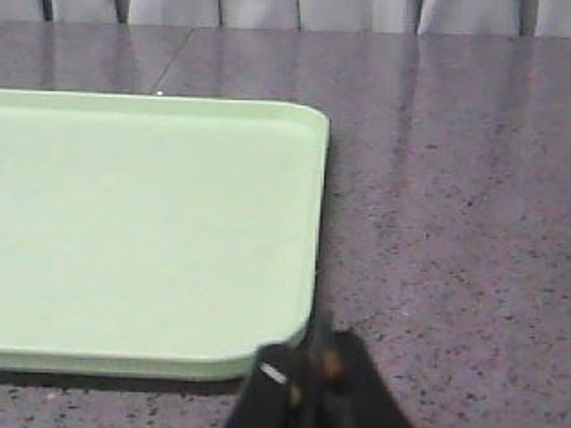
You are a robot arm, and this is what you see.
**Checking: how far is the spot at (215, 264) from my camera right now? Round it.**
Roughly 14 inches.

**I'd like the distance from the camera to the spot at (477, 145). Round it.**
Roughly 19 inches.

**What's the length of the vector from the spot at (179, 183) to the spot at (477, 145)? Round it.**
Roughly 7 inches.

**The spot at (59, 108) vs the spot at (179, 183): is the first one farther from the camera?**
Yes.

